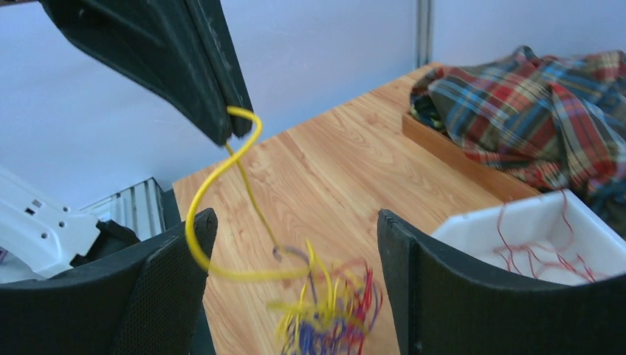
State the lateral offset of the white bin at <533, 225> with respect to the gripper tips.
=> Estimate: 275 millimetres right.
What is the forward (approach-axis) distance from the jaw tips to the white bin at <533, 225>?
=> Something like 120 millimetres.
